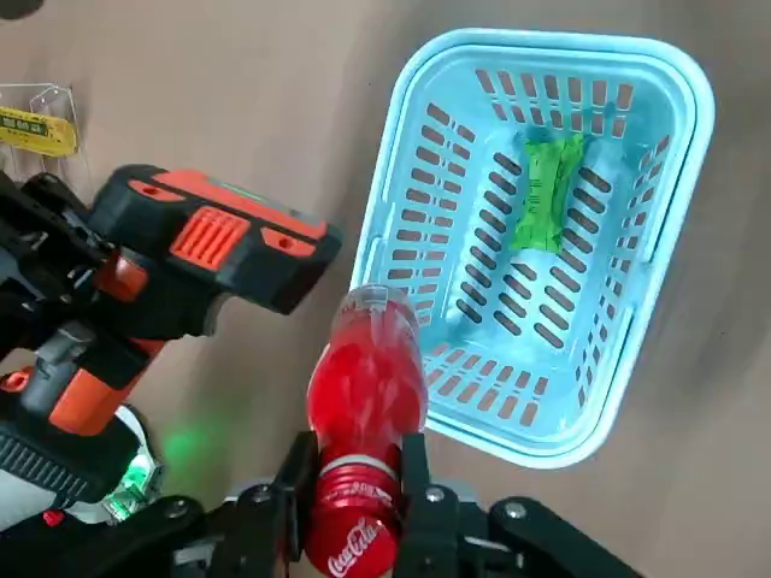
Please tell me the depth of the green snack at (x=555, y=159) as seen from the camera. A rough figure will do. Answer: It's 0.47 m away.
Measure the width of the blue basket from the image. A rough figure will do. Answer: Approximately 0.23 m.
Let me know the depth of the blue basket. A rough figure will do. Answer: The blue basket sits about 0.53 m away.
